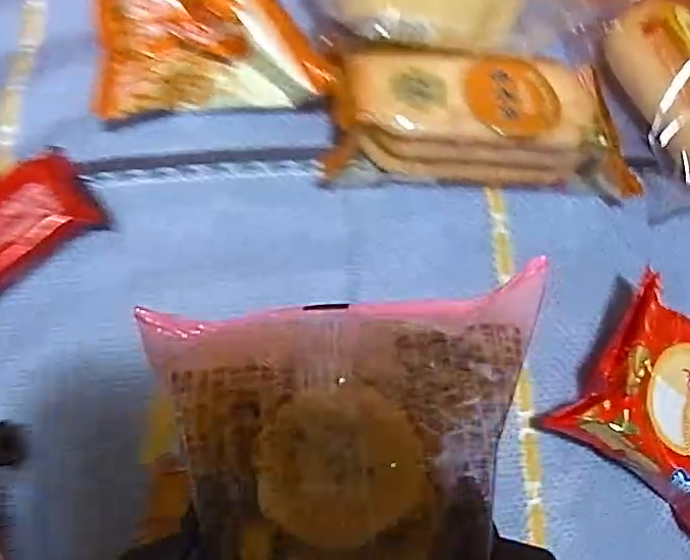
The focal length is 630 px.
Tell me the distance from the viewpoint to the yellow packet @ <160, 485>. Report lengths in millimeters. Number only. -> 147
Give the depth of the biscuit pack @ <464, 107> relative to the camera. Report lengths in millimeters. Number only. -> 178
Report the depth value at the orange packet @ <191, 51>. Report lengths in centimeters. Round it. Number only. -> 18
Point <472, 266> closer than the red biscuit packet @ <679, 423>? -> No
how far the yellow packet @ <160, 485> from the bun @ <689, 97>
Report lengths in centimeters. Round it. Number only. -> 20
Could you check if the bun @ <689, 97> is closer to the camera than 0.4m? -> Yes
